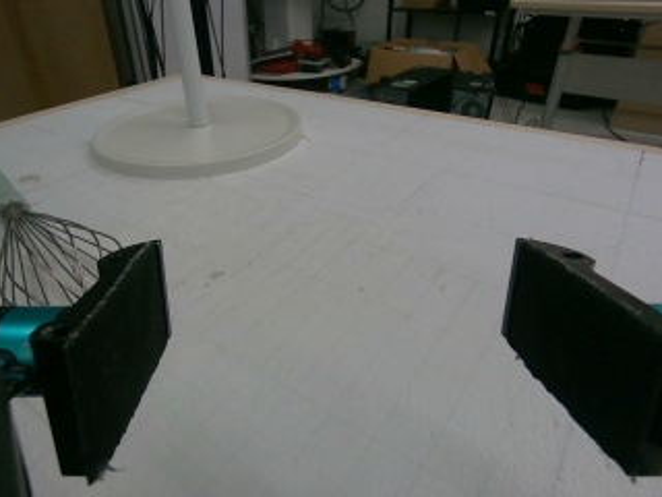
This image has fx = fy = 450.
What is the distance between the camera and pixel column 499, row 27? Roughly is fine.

That's 283 centimetres.

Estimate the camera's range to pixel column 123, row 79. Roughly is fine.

Looks like 200 centimetres.

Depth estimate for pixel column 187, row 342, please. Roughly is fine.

That's 21 centimetres.

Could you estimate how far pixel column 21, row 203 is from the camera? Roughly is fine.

It's roughly 30 centimetres from the lens.

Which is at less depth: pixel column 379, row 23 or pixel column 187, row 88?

Pixel column 187, row 88 is in front.

